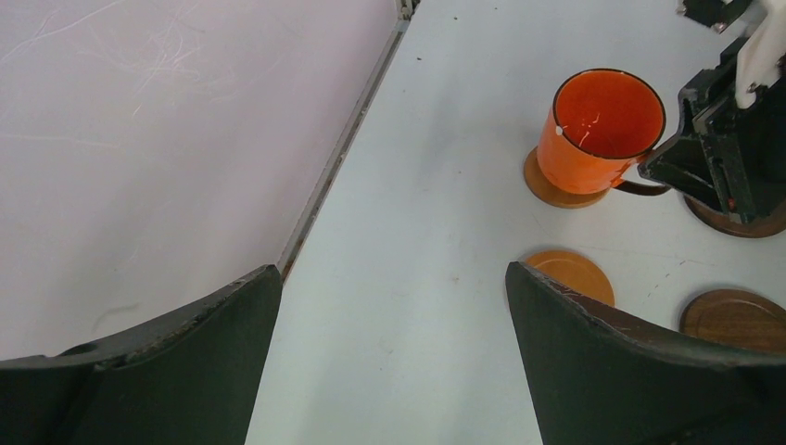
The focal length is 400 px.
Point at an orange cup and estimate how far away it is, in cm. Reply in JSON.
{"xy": [604, 127], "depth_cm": 37.1}
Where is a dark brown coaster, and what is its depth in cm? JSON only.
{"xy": [732, 317], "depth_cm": 32.8}
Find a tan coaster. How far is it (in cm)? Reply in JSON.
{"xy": [565, 266], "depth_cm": 37.3}
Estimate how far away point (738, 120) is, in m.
0.207
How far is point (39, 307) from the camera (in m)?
0.256
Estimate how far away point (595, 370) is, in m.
0.083
